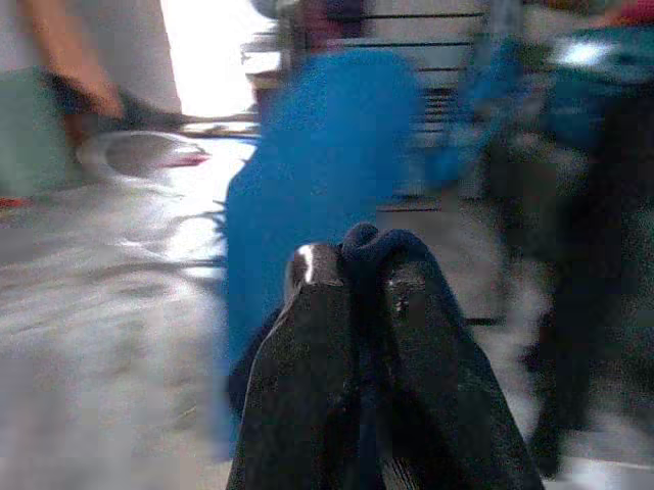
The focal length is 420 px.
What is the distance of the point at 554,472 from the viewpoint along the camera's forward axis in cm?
80.2

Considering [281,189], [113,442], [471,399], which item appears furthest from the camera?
[113,442]

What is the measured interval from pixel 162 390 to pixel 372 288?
101.5 centimetres

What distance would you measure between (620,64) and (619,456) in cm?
84.5

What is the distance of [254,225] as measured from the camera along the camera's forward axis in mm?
449

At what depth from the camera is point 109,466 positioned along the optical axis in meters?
0.821

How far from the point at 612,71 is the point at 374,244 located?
3.802 feet

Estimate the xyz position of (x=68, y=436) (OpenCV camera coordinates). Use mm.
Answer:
(-551, 403, 868)

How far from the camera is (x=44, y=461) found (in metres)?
0.829

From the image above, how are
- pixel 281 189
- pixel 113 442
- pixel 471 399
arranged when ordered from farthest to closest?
1. pixel 113 442
2. pixel 281 189
3. pixel 471 399

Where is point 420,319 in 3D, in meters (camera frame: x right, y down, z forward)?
(0.014, 0.012, 0.065)

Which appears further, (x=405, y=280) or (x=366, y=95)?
(x=366, y=95)

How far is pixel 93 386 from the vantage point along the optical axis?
964 mm

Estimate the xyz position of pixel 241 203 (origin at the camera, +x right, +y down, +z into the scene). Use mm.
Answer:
(-91, -43, 426)

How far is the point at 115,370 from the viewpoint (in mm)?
1004

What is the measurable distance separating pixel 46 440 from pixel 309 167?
845 millimetres

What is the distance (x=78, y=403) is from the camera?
927 mm

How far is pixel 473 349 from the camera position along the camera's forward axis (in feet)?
0.208

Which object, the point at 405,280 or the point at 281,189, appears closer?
the point at 405,280

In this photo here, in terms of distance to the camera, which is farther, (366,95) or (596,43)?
(596,43)

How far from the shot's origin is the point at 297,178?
1.552 feet

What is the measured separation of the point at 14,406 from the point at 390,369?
46.07 inches

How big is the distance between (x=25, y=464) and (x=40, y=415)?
0.344 feet
